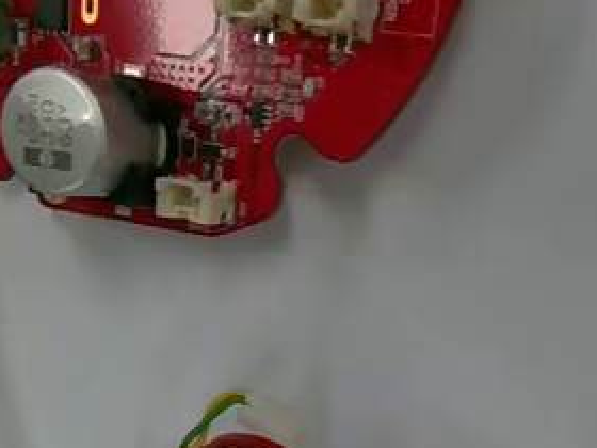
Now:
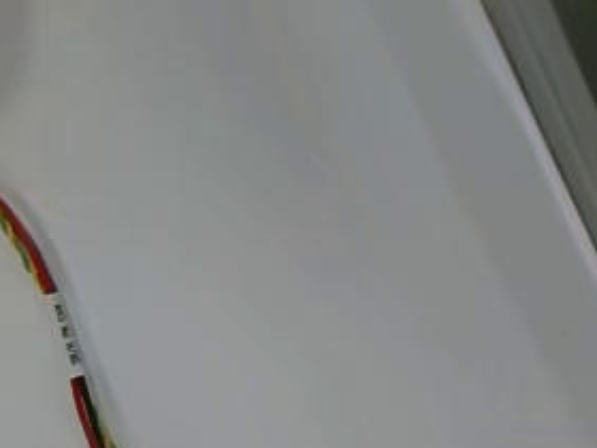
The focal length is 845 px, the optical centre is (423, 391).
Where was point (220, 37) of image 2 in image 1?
out of view
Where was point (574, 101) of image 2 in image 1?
out of view
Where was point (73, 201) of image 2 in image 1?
[516, 380]
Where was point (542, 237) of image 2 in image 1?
out of view
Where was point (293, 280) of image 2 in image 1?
out of view
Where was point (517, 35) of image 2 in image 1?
out of view
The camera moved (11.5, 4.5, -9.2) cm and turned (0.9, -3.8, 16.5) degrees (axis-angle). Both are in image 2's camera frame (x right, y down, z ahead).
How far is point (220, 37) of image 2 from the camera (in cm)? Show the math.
Same point in image 1: out of view, so can't triangulate
Depth by eye ≈ 21.0 cm
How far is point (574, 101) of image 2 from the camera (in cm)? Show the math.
Same point in image 1: out of view, so can't triangulate
Depth by eye ≈ 19.0 cm
